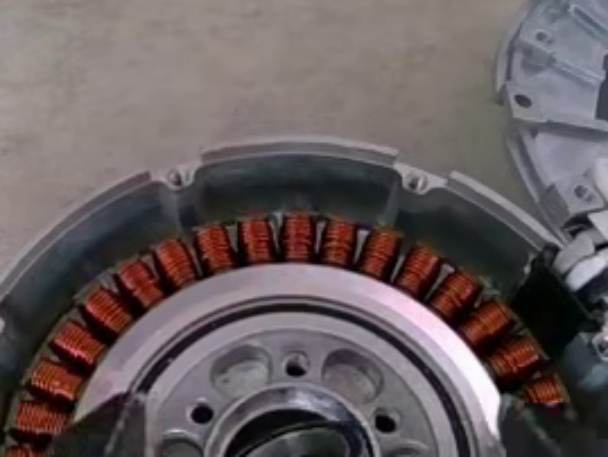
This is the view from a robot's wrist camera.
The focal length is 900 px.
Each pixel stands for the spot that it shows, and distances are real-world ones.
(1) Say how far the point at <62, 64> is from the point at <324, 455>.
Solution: Around 9.6 cm, point to point.
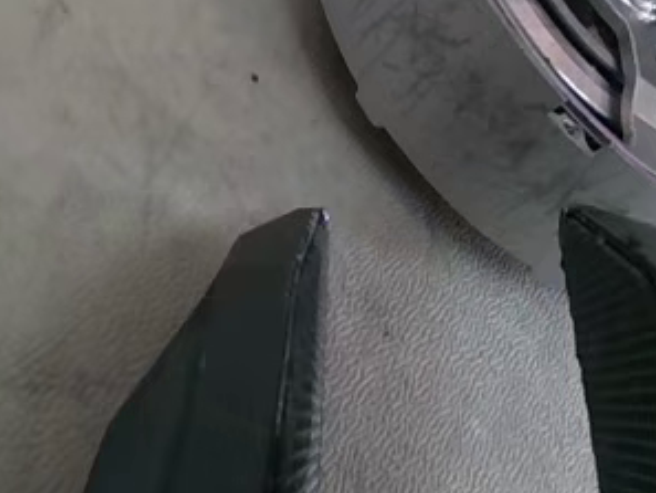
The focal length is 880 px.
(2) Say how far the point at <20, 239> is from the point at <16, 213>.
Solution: Around 0.3 cm, point to point.
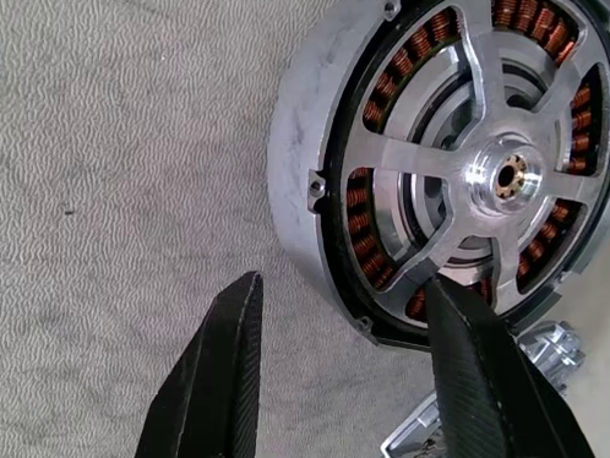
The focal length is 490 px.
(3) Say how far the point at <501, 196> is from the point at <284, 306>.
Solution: Around 6.7 cm, point to point.
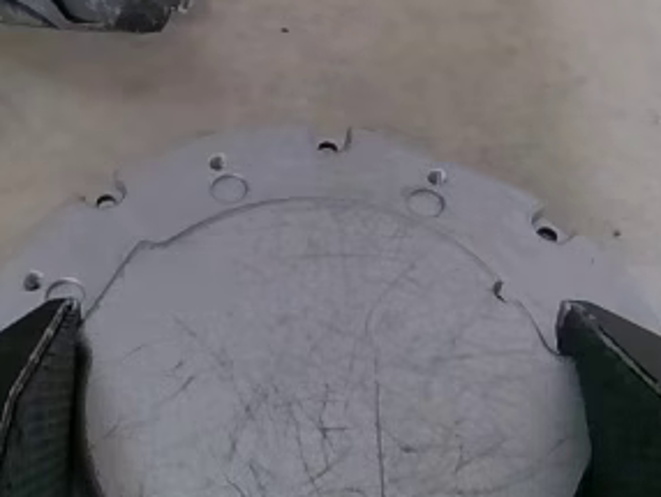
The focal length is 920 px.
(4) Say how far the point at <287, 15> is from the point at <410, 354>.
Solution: Around 11.3 cm, point to point.
